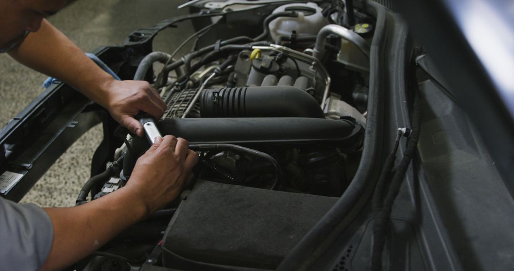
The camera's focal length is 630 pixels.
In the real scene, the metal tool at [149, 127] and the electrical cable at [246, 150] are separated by 202 mm, point to point.
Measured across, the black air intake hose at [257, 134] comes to 57 mm.
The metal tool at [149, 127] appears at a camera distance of 1198 mm.
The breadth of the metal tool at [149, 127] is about 24 mm.
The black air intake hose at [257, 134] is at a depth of 1161 mm.
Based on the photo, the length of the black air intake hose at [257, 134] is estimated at 421 mm.
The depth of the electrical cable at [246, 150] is 1135 mm.
